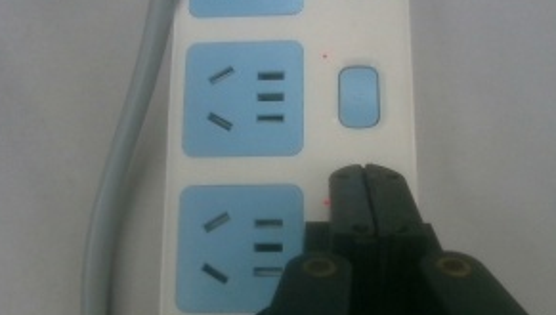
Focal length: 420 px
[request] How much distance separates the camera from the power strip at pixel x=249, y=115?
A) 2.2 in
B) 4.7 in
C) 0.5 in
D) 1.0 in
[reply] B
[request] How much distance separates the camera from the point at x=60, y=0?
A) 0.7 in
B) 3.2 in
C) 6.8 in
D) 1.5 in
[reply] C
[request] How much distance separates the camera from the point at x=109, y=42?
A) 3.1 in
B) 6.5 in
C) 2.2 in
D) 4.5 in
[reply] B
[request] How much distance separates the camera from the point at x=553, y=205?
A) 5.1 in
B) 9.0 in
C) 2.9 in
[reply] A
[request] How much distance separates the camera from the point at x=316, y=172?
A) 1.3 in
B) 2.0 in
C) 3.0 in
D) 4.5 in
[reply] D
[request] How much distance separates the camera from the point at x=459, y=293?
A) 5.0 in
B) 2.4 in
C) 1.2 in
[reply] B
